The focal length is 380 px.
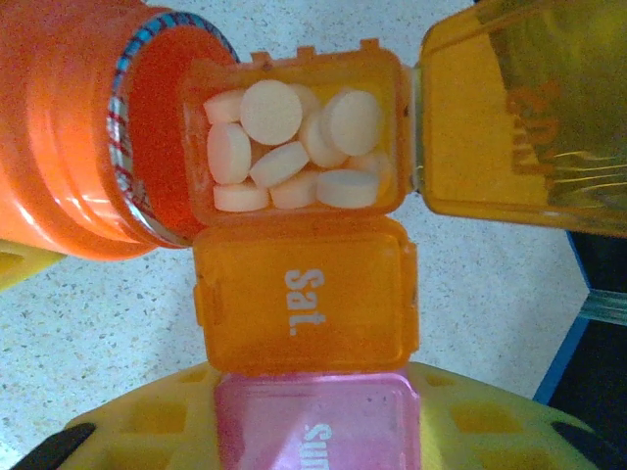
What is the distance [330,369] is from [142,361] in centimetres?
24.1

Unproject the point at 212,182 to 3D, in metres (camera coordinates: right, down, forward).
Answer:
(-0.019, -0.010, 0.071)

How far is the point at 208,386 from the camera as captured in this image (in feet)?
0.250

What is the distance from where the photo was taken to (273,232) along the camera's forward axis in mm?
69

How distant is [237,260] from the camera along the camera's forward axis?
6.9 centimetres

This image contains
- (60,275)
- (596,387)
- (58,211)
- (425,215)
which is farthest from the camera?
(596,387)

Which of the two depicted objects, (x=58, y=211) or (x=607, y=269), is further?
(x=607, y=269)

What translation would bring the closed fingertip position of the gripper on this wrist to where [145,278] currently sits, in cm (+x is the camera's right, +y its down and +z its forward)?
(-12.0, -0.7, 17.4)

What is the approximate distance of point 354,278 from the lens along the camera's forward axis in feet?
0.221

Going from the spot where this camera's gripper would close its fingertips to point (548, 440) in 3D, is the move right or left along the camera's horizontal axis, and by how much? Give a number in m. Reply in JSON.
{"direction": "right", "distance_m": 0.034}

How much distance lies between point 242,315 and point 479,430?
0.048 metres

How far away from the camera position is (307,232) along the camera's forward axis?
68 millimetres

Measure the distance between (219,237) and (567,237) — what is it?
648mm

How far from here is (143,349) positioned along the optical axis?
0.879 ft

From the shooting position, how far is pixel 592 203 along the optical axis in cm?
5.1

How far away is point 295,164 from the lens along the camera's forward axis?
0.068m

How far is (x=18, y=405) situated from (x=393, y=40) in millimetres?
422

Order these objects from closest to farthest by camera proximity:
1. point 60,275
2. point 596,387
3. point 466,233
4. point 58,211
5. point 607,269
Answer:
point 58,211
point 60,275
point 466,233
point 596,387
point 607,269

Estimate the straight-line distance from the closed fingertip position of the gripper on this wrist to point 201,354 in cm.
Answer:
22.2

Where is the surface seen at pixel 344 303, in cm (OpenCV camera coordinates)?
(0.5, 1.1, 6.8)

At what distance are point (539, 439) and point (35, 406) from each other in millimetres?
283

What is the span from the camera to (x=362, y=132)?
0.066 metres

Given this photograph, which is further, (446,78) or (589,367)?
(589,367)

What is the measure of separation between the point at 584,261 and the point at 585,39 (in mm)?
703

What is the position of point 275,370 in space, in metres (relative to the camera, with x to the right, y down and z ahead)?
(-0.007, 0.025, 0.072)

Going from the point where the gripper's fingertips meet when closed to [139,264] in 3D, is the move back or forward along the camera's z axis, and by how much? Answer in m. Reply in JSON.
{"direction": "forward", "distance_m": 0.172}

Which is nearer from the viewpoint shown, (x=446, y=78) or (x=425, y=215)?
(x=446, y=78)
